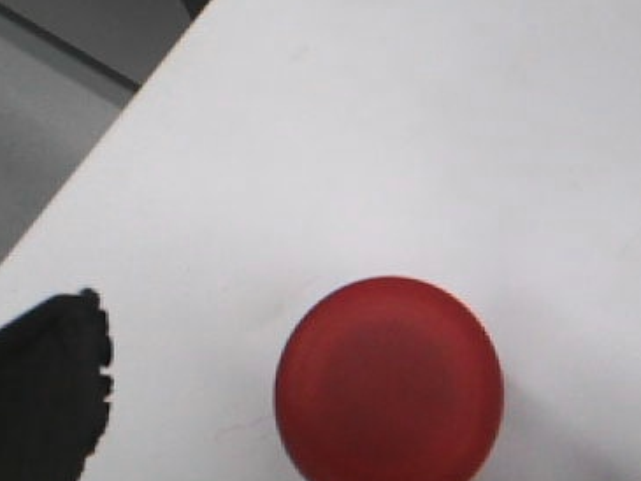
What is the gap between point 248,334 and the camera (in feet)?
0.748

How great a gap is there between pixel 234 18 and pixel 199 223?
0.208 feet

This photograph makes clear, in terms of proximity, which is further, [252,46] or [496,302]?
[252,46]

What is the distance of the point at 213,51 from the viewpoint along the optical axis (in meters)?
0.252

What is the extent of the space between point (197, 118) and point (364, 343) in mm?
118

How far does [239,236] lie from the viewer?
235 millimetres

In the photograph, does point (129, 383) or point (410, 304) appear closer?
point (410, 304)

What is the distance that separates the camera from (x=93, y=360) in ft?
0.341

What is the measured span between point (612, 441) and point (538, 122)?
3.40 inches

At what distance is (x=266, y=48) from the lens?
0.251 meters

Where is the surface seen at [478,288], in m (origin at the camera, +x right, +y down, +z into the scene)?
(0.041, 0.013, 0.225)

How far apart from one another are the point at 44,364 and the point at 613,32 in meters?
0.200

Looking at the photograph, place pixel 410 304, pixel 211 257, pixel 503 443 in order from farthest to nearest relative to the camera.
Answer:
pixel 211 257, pixel 503 443, pixel 410 304

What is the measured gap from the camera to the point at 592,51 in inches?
9.42

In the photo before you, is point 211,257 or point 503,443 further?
point 211,257

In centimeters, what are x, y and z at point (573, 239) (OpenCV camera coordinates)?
(6.7, 0.0, 22.5)

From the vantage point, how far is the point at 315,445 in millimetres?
145

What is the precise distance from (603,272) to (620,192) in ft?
0.077

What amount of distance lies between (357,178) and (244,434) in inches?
2.82

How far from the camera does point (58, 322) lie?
3.77 inches

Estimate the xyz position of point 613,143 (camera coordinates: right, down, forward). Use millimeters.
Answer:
(81, -27, 231)

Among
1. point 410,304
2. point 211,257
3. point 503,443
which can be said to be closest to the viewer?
point 410,304

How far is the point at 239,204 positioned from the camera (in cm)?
23.8
